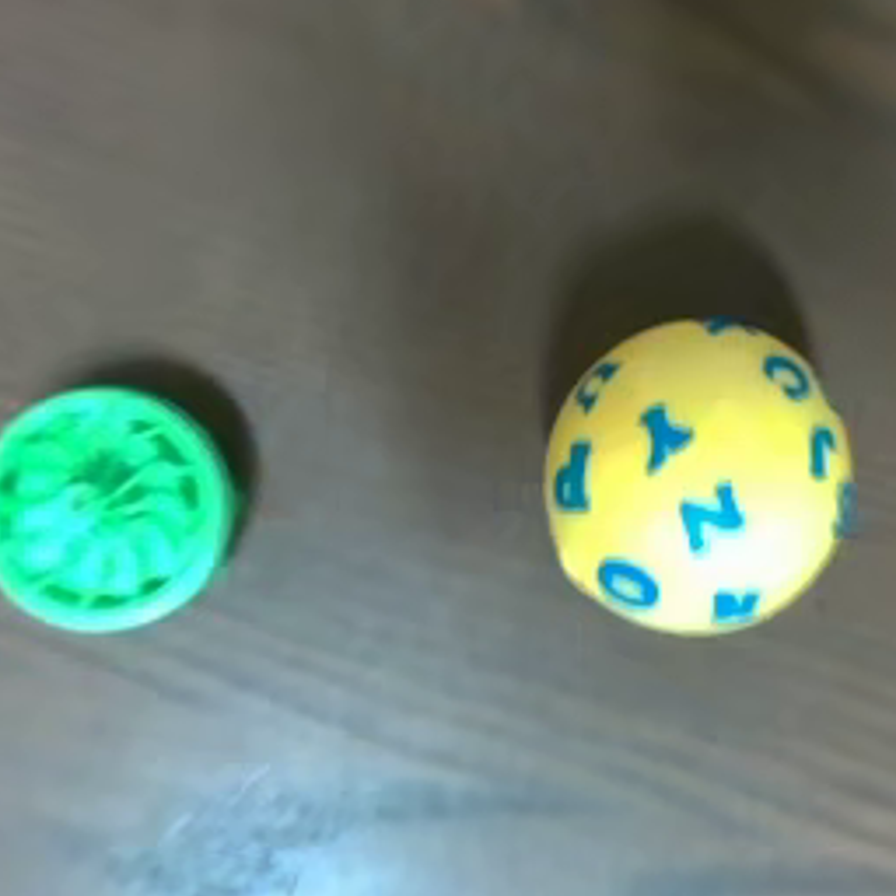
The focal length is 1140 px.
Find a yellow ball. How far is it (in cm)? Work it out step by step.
Position in the image: (701, 456)
Edges: (700, 323), (700, 631)
Size in the image = 631 − 323 = 308 px
Actual size ≈ 6.1 cm
Distance from the camera = focal length × actual size / size in the image = 1140 × 6.1 / 308 = 22.6 cm
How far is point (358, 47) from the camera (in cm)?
26.5
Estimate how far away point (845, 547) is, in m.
0.285
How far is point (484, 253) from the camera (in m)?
0.271
